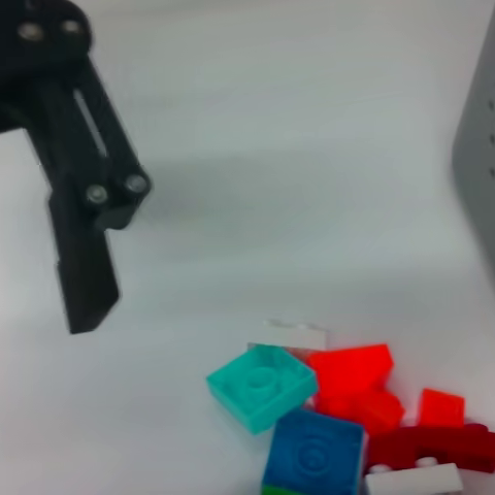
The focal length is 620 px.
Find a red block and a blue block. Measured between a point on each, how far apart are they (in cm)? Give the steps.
Red block: pixel (441, 409), depth ≈ 23.8 cm
Blue block: pixel (315, 456), depth ≈ 22.7 cm
Offset across the image ≈ 5.2 cm
Depth offset = 23.8 - 22.7 = 1.1 cm
Total distance = √(offset across the image² + depth offset²) = √(5.2² + 1.1²) = 5.3 cm
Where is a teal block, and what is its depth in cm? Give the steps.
Location: (264, 382)
Opposite edges: (228, 409), (298, 359)
Apparent size = √((298 - 228)² + (409 - 359)²) = 86 px
Physical size ≈ 3.4 cm
Distance = focal length · physical size / apparent size = 620 · 3.4 / 86 = 24.5 cm
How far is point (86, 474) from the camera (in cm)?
23.6
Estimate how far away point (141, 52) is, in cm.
41.1
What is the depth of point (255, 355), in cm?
25.2
